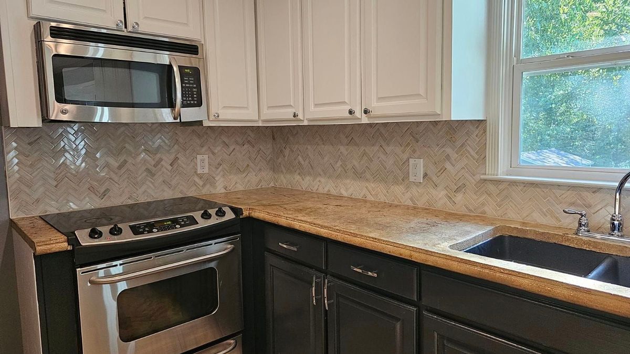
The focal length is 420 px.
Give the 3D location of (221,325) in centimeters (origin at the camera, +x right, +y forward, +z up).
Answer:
(-47, 210, -75)

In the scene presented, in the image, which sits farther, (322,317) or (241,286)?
(241,286)

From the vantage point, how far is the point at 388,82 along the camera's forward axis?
5.94 ft

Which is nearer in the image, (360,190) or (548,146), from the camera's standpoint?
(548,146)

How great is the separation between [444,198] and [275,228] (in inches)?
32.5

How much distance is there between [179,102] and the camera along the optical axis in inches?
84.4

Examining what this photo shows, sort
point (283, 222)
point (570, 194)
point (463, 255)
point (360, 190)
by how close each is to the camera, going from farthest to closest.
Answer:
1. point (360, 190)
2. point (283, 222)
3. point (570, 194)
4. point (463, 255)

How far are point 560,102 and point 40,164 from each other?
7.90 feet

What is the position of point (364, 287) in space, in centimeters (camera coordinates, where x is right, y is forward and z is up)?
(19, 160, -42)

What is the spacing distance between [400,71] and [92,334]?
1.66 metres

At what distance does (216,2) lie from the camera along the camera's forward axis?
229 centimetres

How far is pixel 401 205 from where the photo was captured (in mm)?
2174

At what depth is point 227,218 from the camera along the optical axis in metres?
2.09

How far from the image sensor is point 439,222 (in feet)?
5.83

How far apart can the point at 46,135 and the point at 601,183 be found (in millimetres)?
2475

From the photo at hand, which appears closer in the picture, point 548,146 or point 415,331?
point 415,331

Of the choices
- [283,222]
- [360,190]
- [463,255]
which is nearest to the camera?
[463,255]

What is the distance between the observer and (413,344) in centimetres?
143

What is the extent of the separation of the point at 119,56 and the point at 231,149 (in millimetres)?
973

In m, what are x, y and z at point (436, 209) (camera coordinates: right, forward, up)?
(0.59, 2.04, -0.16)

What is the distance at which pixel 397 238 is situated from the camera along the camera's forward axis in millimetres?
1510

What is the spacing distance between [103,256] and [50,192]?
0.68m

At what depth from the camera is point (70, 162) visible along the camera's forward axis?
7.15ft
